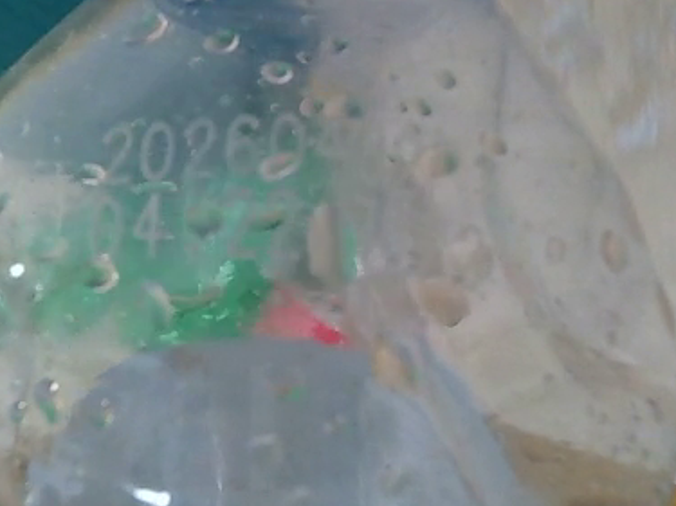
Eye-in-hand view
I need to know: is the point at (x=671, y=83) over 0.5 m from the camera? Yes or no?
No

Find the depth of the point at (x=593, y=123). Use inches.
12.8 in

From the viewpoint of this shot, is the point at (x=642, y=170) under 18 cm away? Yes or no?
No

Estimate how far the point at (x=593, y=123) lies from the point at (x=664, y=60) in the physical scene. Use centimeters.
4.1 cm

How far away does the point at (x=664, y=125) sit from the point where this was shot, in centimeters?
31.5 cm

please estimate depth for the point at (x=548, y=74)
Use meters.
0.337 m

